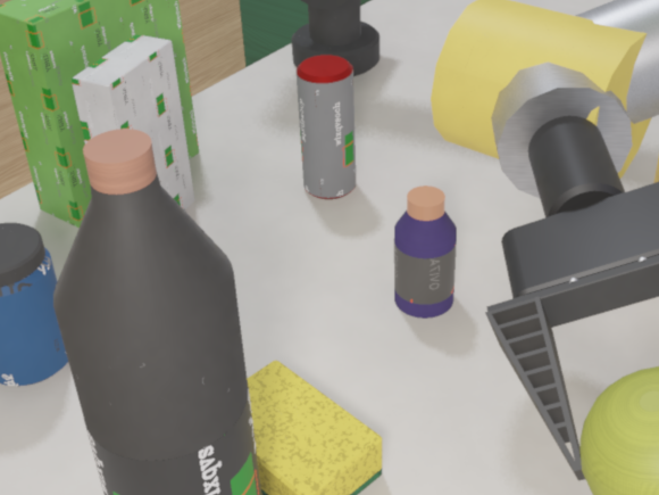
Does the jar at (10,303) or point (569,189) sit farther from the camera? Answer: The jar at (10,303)
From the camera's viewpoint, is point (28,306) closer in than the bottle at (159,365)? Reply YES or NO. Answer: NO
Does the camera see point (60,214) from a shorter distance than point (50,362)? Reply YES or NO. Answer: NO
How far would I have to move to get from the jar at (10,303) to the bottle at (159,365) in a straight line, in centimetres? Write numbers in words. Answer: Twenty-nine centimetres
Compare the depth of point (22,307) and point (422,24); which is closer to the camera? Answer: Point (22,307)
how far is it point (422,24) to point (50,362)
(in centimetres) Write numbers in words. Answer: Seventy-four centimetres
